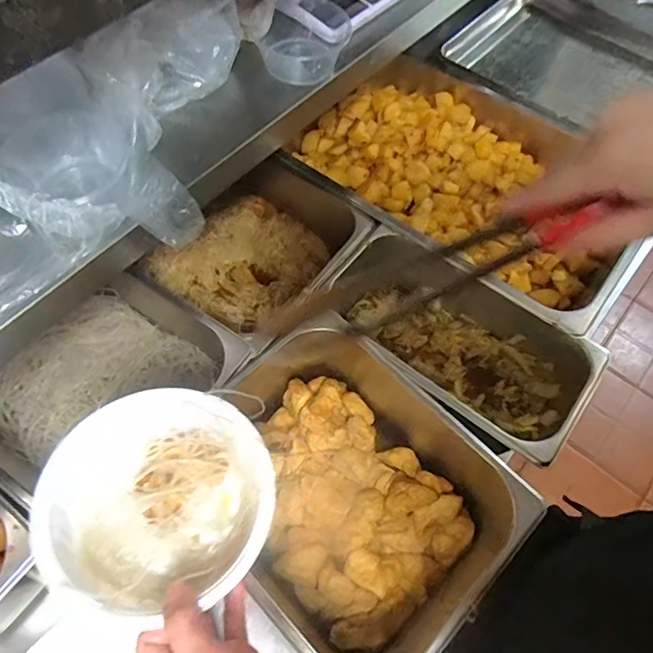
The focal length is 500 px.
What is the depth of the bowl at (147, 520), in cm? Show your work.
Edges: (31, 504), (275, 504)
Real size ≈ 19.3 cm
Apparent size = 275 − 31 = 244 px
Depth = focal length × real size ÷ apparent size = 500 × 19.3 ÷ 244 = 39.5 cm
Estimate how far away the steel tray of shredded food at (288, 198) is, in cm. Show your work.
Edges: (126, 271), (374, 223)
Real size ≈ 35.3 cm
Apparent size = √((374 − 126)² + (271 − 223)²) = 253 px
Depth = focal length × real size ÷ apparent size = 500 × 35.3 ÷ 253 = 69.8 cm
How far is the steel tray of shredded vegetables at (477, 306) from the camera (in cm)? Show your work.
Edges: (348, 261), (581, 416)
Real size ≈ 34.8 cm
Apparent size = √((581 − 348)² + (416 − 261)²) = 280 px
Depth = focal length × real size ÷ apparent size = 500 × 34.8 ÷ 280 = 62.1 cm
